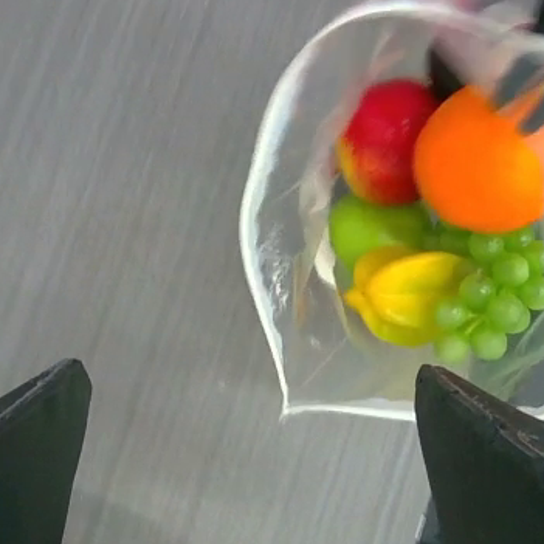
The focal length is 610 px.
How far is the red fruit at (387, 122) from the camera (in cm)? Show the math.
Physical size ≈ 6.7 cm
Edges: (370, 200), (398, 79)
Size in pixels = √((398 − 370)² + (200 − 79)²) = 124 px
Depth = focal length × physical size ÷ size in pixels = 610 × 6.7 ÷ 124 = 33.0 cm
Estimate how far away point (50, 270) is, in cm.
44.3
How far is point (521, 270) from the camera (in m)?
0.293
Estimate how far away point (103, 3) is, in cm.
46.6
